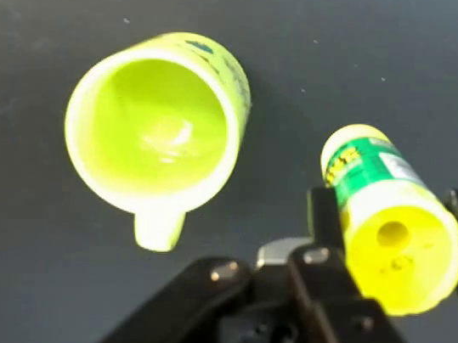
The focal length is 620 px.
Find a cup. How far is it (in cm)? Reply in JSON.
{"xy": [156, 114], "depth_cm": 39.9}
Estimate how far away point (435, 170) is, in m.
0.411
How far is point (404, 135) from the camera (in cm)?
40.6
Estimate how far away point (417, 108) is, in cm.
39.9
